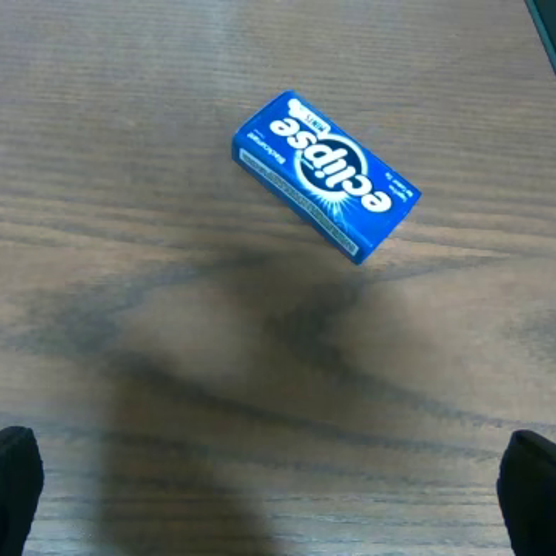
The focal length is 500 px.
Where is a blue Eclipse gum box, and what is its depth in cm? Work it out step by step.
Position in the image: (318, 170)
Opposite edges: (254, 116), (391, 230)
Span in pixels = sqrt((391 - 254)^2 + (230 - 116)^2) = 178 px
Actual span: about 7.6 cm
Distance = focal length * actual span / span in pixels = 500 * 7.6 / 178 = 21.3 cm
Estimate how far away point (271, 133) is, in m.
0.214
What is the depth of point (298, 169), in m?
0.208
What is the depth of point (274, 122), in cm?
21.6
